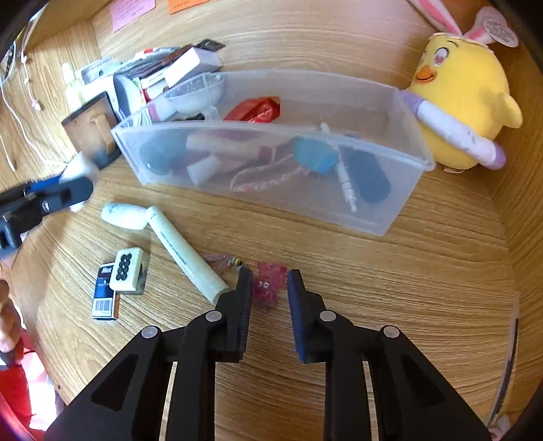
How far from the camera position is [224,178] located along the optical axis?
160 mm

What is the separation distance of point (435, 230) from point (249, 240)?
0.524ft

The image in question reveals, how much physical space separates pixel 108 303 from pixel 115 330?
22mm

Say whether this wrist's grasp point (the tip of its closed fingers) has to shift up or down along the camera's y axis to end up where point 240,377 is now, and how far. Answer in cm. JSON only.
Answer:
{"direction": "down", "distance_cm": 5.1}

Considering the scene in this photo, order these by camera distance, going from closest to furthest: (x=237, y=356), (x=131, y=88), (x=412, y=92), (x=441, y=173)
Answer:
(x=237, y=356)
(x=412, y=92)
(x=441, y=173)
(x=131, y=88)

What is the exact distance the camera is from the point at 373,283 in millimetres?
123

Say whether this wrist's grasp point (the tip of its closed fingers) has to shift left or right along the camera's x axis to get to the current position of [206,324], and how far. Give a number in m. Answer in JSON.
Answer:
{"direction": "left", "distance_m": 0.024}

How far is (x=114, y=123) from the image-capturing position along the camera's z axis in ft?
0.795

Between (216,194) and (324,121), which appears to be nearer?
(216,194)

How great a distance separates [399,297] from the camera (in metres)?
0.114

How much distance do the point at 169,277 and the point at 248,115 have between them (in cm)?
16.7

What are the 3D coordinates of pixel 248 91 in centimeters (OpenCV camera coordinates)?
(-2.6, -17.8, 23.8)

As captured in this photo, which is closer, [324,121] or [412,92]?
[412,92]

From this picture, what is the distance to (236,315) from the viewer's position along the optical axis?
0.261ft

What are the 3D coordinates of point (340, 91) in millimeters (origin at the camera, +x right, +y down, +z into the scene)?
(84, -155, 196)

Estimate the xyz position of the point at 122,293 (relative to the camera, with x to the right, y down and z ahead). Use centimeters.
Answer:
(-11.2, 5.3, 12.8)

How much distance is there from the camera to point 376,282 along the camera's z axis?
0.405 feet

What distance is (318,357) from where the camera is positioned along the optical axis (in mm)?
65

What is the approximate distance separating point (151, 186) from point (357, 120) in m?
0.255

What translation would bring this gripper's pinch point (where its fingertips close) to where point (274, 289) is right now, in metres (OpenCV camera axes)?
(0.003, 0.004, 0.000)

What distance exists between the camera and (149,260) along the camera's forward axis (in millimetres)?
150

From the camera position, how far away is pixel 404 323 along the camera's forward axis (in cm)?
10.3

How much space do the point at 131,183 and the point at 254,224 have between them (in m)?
0.176

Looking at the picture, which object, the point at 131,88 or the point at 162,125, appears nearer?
the point at 162,125

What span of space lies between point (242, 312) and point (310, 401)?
0.234ft

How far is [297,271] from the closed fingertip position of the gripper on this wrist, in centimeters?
2.5

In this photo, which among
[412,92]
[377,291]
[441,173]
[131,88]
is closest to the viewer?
[377,291]
